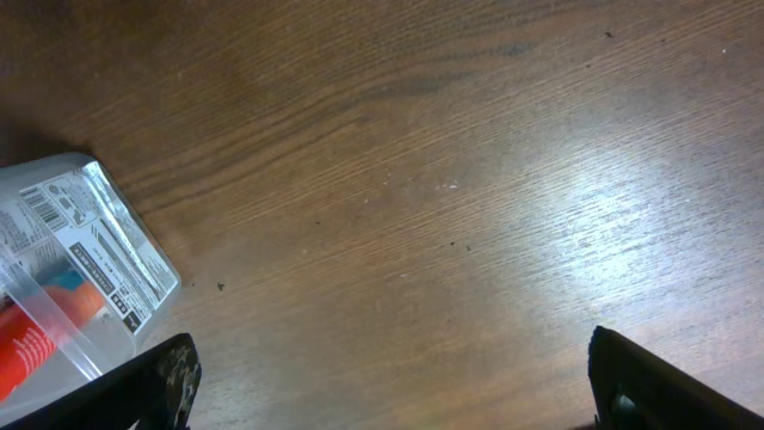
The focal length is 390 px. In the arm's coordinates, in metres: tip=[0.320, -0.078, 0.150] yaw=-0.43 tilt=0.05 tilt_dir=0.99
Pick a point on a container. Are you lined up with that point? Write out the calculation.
Container: at (80, 251)
Where the gripper would land: (378, 175)
Error right in the picture: about -0.151 m
Error up in the picture: about -0.022 m
Picture right, in the arm's axes = (cos(yaw), sin(yaw)) = (cos(-0.43), sin(-0.43)) = (0.909, -0.417)
Picture up, in the arm's axes = (-sin(yaw), cos(yaw)) = (0.417, 0.909)
Move = error right * picture right + error up * picture up = -0.151 * (0.909, -0.417) + (-0.022) * (0.417, 0.909) = (-0.146, 0.043) m
Goal = tip + move = (0.320, -0.078) + (-0.146, 0.043) = (0.174, -0.035) m
Distance to move = sqrt((-0.146)^2 + 0.043^2) = 0.152 m
Lined up (within 0.02 m)? 0.152 >= 0.02, so no
